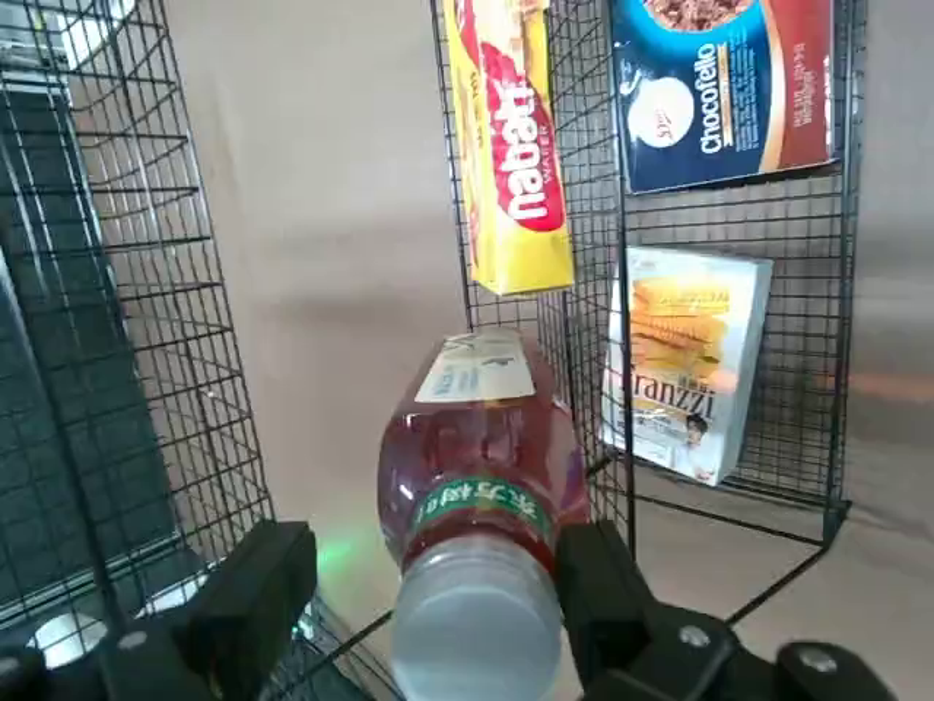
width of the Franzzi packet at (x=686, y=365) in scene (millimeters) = 101
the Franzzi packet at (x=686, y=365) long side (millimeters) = 156
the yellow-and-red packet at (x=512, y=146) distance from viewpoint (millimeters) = 240
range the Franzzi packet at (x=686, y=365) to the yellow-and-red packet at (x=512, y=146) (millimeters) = 220
